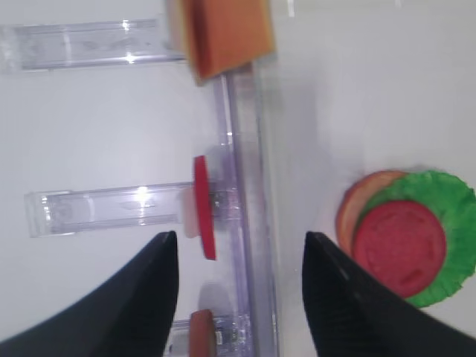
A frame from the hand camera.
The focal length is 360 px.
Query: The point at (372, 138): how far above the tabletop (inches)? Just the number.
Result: 0.0
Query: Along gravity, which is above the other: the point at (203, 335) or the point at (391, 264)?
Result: point at (203, 335)
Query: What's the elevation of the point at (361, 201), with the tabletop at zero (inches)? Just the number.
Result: 0.6
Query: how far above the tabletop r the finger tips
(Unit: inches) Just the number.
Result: 8.0
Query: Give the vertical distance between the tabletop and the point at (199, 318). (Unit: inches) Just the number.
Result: 2.1
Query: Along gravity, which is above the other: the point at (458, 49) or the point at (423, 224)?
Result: point at (423, 224)
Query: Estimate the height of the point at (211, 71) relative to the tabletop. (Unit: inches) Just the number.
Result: 1.0
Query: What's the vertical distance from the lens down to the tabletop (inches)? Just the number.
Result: 12.6
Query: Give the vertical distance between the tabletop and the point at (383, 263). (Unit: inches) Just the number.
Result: 1.2
